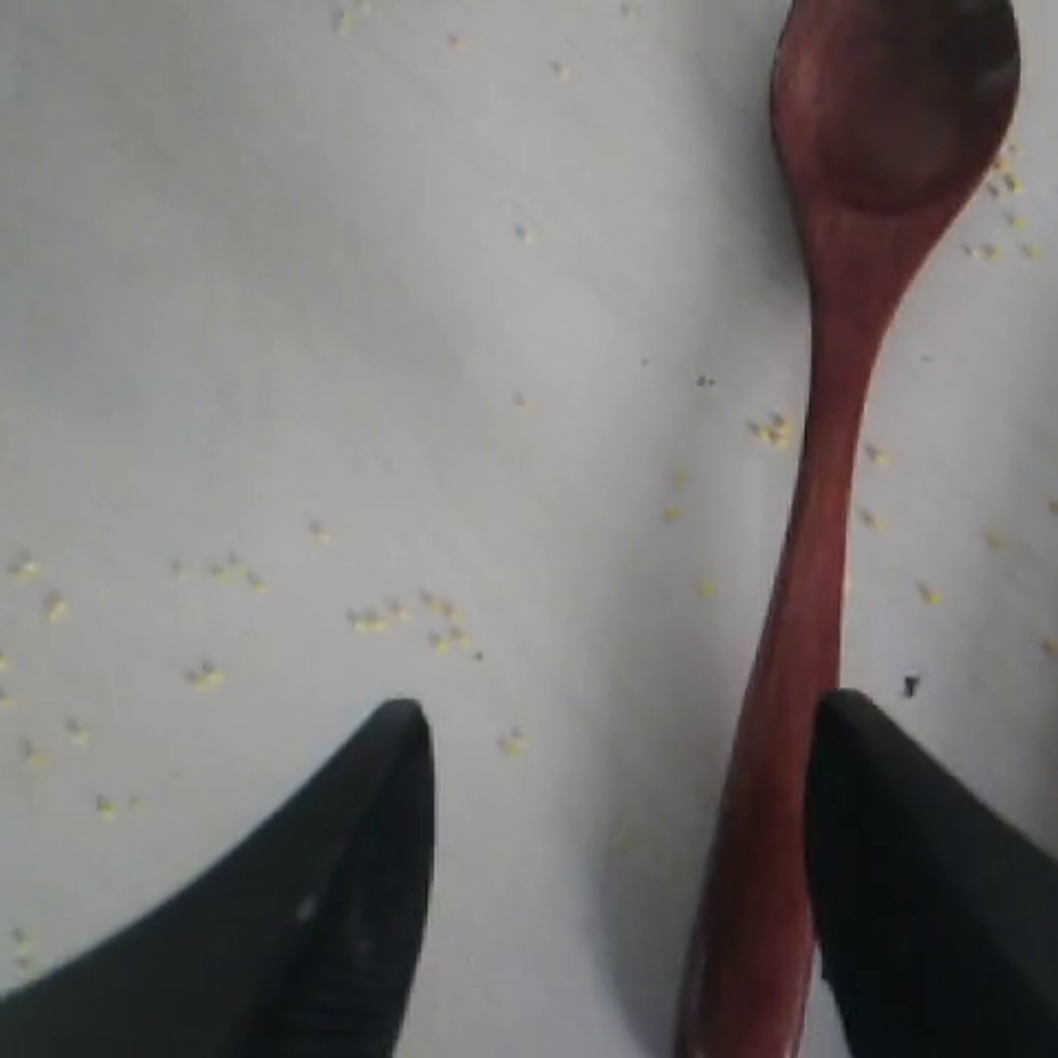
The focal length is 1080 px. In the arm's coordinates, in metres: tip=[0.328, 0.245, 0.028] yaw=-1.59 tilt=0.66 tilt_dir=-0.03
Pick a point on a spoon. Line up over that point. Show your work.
Spoon: pixel (893, 89)
Going straight down, the gripper lands at: (610, 783)
Offset right in the picture ≈ 0.045 m
Offset up in the picture ≈ 0.111 m
Picture right, in the arm's axes = (cos(yaw), sin(yaw)) = (cos(-1.59), sin(-1.59)) = (-0.019, -1.000)
Picture up, in the arm's axes = (-sin(yaw), cos(yaw)) = (1.000, -0.019)
Move = offset right * picture right + offset up * picture up = 0.045 * (-0.019, -1.000) + 0.111 * (1.000, -0.019) = (0.110, -0.047) m
New position = tip + move = (0.328, 0.245) + (0.110, -0.047) = (0.438, 0.198) m
Distance to move = sqrt(0.110^2 + (-0.047)^2) = 0.120 m
Lined up already (within 0.02 m)? 0.120 >= 0.02, so no
